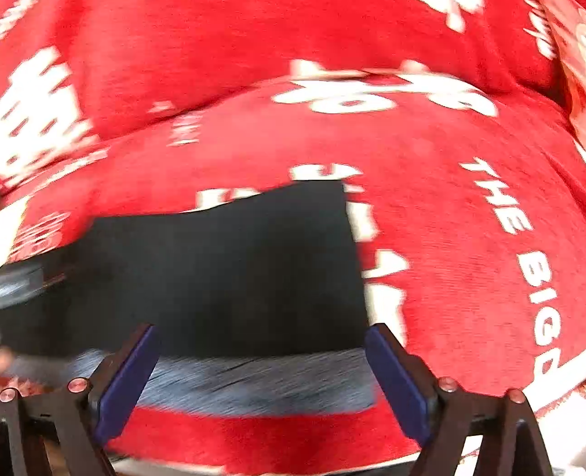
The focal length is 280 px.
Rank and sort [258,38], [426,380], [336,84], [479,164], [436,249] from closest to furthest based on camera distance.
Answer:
[426,380], [436,249], [479,164], [258,38], [336,84]

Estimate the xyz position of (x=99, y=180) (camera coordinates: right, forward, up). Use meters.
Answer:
(-0.350, 0.416, 0.111)

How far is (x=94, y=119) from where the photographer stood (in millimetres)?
415

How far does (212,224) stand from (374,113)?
0.888 feet

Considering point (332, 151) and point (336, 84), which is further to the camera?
point (336, 84)

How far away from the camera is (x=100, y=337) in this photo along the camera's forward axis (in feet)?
0.695

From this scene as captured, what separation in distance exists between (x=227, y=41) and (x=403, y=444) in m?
0.525

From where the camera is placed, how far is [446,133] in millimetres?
315

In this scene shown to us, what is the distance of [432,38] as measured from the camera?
340 mm

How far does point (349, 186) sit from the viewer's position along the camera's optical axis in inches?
10.95

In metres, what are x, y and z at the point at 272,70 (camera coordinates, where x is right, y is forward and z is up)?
(-0.027, 0.397, 0.272)

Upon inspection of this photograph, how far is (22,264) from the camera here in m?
0.271

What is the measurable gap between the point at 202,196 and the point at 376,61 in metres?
0.363

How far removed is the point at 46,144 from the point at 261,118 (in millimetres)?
499

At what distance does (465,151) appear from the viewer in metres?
0.292

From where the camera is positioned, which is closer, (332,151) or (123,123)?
(332,151)

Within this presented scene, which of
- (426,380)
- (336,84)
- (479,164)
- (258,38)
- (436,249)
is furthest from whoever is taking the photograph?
(336,84)

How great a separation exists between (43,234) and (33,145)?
0.266m

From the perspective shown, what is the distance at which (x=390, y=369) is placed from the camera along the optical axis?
9.3cm

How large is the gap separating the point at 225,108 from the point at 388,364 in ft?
1.448

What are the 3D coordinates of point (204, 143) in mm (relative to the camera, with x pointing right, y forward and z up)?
(-124, 371, 136)

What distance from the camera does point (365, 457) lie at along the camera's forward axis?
0.538ft

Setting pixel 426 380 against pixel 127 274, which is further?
pixel 127 274
